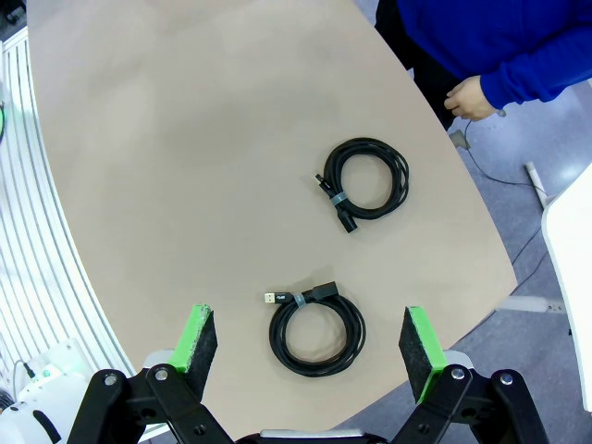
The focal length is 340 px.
In this picture, how far from the camera is the point at (x=385, y=155)? I need it in metres. Just the number.
0.477
what is distance of the point at (x=21, y=155) to the camera
I need it in metres. Just the number.
0.535
How far do you reckon the point at (x=49, y=306) is from the point at (x=21, y=155)? I need it in metres. Just the number.
0.331
The point at (x=49, y=306) is how far from the camera? I need it in metres. Just the number.
0.513
What's the depth to the point at (x=325, y=370)? I need it in metres. Just the number.
0.418
If I drew a straight line from the point at (x=385, y=155) to the point at (x=325, y=370), how long would it be? I need it in metres. Just the number.
0.316
Between the point at (x=466, y=100) and the point at (x=65, y=27), what's the distance? I need it in metres. Just the number.
0.783
